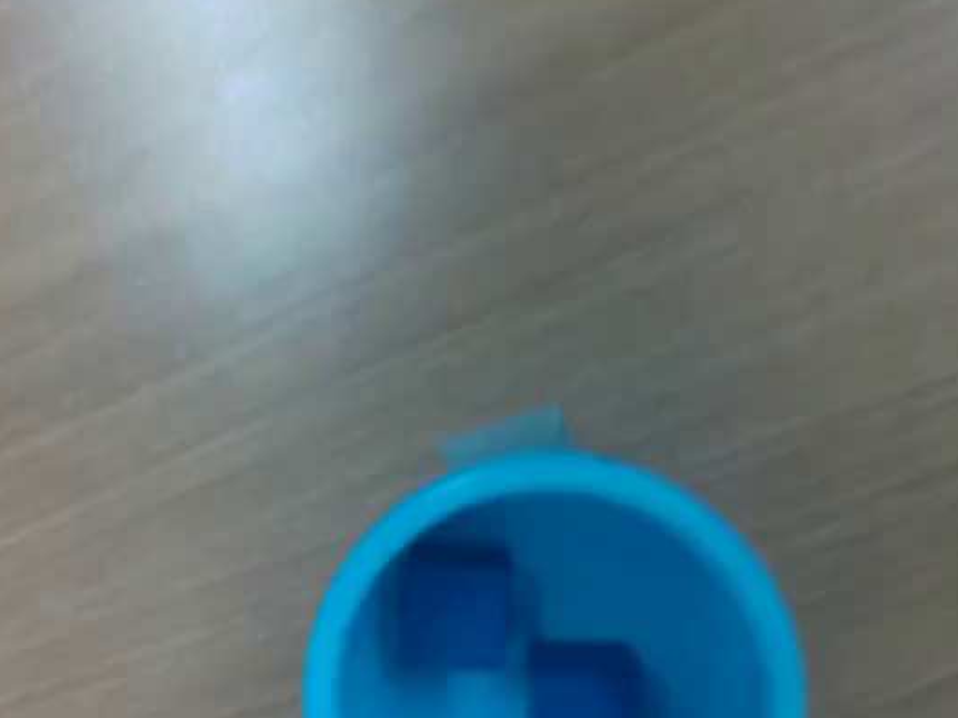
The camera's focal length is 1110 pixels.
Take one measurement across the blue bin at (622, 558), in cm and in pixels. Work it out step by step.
Actual span ≈ 9.6 cm
Edge pixels: (313, 637), (795, 637)
Span in the image = 795 - 313 = 482 px
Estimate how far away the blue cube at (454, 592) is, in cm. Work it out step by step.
Actual span ≈ 3.1 cm
Edge pixels: (451, 670), (457, 544)
Span in the image = √((457 - 451)² + (670 - 544)²) = 126 px
Distance from the camera = focal length × actual span / span in the image = 1110 × 3.1 / 126 = 27.3 cm
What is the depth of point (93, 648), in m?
0.312
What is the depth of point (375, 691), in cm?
25.7
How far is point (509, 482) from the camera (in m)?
0.220
